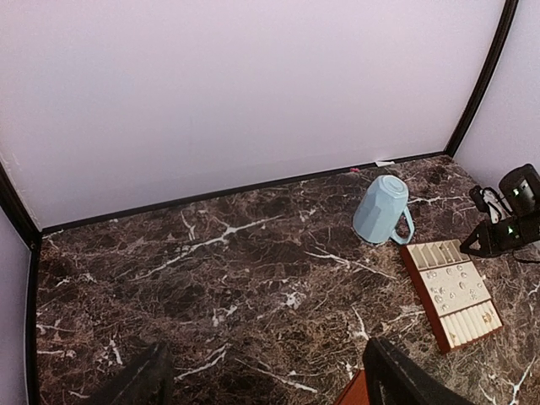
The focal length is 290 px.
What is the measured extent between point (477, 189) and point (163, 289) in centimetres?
58.2

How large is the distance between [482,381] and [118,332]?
0.568 metres

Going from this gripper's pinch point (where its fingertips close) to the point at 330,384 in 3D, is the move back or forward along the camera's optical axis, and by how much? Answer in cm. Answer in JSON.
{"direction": "forward", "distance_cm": 23.3}

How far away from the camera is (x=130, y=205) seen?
0.523 meters

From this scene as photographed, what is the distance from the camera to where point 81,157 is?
0.413 metres

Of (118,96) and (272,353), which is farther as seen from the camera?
(118,96)

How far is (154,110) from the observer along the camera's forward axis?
41.8 cm

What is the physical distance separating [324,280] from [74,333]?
1.283 ft

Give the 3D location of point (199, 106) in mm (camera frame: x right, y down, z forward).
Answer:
(-103, -157, 445)

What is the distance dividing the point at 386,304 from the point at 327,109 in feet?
1.250

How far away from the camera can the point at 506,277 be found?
1.532 ft

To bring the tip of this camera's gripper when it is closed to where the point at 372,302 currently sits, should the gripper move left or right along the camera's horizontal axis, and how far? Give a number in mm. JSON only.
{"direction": "right", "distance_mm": 171}

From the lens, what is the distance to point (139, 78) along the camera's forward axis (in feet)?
1.222

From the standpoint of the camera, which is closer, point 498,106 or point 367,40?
point 367,40

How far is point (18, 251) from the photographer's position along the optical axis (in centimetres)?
39.9

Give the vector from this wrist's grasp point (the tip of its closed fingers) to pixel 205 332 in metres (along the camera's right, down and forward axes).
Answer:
(-0.081, 0.121, 0.271)

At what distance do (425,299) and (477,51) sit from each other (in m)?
0.696

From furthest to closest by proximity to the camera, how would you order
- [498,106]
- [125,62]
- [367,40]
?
[498,106] > [367,40] > [125,62]

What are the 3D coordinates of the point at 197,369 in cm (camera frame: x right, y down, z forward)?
(-8.4, 21.2, 32.5)

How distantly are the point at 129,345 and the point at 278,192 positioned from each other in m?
0.390

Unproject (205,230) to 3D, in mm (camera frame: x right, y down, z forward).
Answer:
(-99, 46, 492)

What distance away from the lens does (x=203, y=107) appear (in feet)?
1.473

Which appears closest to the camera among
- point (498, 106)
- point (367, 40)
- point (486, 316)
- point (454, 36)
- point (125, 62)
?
point (125, 62)

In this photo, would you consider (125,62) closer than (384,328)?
Yes

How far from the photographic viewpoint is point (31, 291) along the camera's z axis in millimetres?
390

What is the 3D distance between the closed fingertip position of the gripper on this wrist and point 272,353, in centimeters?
29.8

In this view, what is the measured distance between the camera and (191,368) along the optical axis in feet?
1.067
